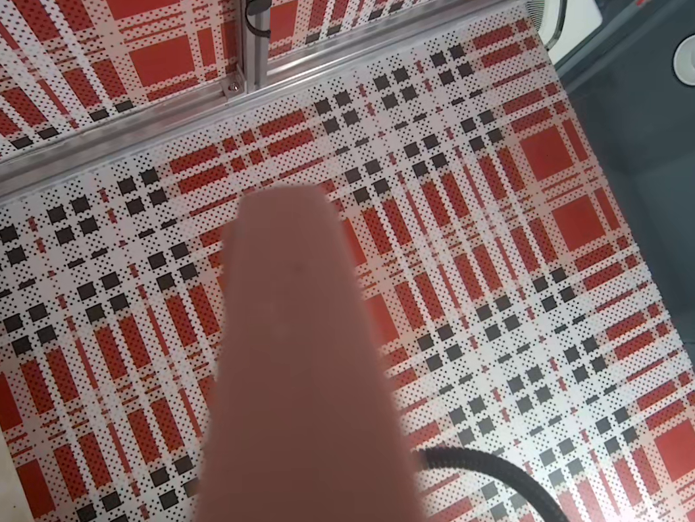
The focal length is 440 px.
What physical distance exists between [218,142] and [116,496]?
0.478 m

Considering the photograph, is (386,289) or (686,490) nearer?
(386,289)

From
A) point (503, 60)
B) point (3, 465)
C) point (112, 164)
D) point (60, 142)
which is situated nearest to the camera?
point (3, 465)

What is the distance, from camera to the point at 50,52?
1.477ft

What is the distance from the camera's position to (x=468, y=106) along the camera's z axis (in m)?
0.740

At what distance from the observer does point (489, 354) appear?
681 mm

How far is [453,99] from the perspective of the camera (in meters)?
0.737

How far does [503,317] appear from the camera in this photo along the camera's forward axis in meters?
0.695

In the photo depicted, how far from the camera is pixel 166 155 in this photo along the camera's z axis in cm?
62.7

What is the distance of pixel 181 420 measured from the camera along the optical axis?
1.881 ft

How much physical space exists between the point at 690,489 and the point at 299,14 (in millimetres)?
861

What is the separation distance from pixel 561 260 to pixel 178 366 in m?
0.594

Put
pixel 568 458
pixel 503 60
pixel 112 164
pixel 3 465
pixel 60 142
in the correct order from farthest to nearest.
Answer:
1. pixel 503 60
2. pixel 568 458
3. pixel 112 164
4. pixel 60 142
5. pixel 3 465

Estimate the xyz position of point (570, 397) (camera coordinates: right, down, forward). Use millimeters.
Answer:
(332, 194, 698)

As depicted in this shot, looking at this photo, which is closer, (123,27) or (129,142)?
(123,27)

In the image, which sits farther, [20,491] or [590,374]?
[590,374]

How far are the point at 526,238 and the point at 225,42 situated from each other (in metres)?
0.508

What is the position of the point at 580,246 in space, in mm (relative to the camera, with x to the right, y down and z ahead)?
(358, -18, 740)

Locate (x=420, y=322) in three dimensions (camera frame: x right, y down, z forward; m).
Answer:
(0.104, 0.087, 0.666)

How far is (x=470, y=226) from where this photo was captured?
2.319ft

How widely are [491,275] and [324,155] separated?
0.304m

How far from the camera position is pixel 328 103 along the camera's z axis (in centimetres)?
69.4

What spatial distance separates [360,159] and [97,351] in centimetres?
45.5
